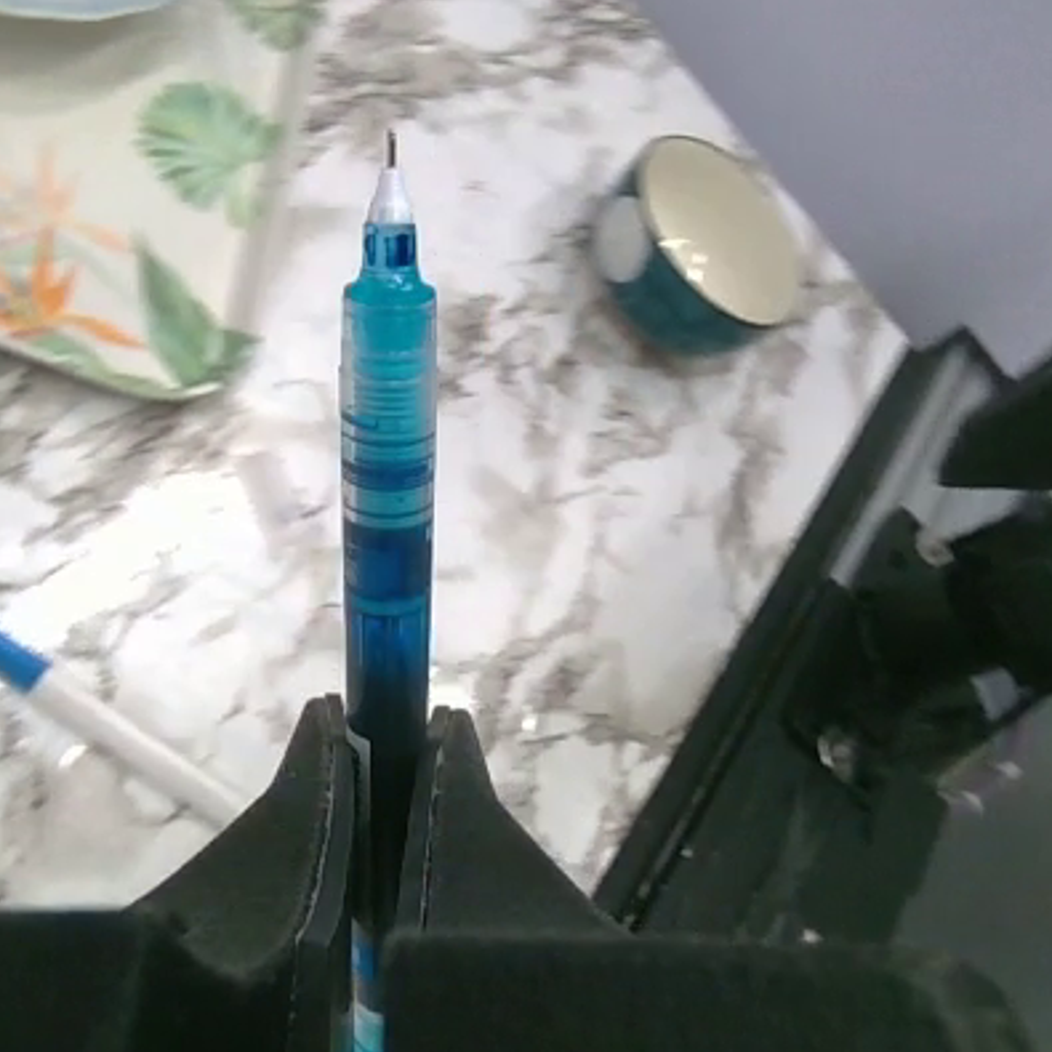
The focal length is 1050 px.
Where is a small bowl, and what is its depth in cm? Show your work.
Pixel: (669, 264)
Edges: (637, 155), (748, 340)
Size in the image = sqrt((748 - 637)**2 + (340 - 155)**2) = 216 px
True size ~ 10.6 cm
Depth = focal length * true size / size in the image = 1050 * 10.6 / 216 = 51.5 cm
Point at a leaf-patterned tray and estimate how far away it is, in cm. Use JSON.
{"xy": [49, 187], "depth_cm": 39.8}
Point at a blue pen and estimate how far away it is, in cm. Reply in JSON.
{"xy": [387, 304], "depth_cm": 9.9}
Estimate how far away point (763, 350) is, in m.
0.624
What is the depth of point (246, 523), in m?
0.401
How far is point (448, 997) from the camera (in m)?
0.032
